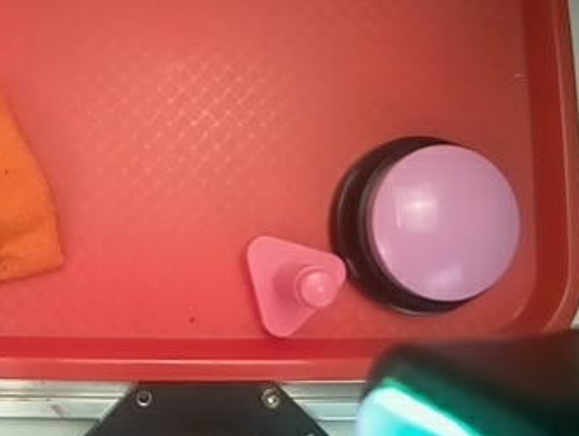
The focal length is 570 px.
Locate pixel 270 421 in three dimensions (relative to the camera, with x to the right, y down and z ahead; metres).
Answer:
(-0.007, 0.094, 0.266)

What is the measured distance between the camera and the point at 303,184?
29.4 centimetres

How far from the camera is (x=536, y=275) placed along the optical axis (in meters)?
0.323

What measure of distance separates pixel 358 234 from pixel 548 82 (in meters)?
0.137

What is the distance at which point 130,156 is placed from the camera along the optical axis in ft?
0.896

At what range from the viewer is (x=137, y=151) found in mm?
274

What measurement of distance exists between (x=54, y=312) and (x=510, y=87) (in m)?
0.263

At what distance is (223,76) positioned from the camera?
28.7 cm

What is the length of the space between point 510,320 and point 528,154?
3.44 inches

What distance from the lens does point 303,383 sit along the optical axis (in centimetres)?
27.8

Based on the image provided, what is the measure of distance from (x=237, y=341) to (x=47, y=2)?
0.194 metres

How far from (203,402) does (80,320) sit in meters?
0.070

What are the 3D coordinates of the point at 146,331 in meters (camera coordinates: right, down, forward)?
(-0.068, 0.055, 0.270)

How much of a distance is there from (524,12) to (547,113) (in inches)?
2.22

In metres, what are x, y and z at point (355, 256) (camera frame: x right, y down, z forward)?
(0.031, 0.018, 0.279)

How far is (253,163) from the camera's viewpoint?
28.8 cm

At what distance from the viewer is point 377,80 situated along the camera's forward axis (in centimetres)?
30.7

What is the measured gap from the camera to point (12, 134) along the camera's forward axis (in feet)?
0.824
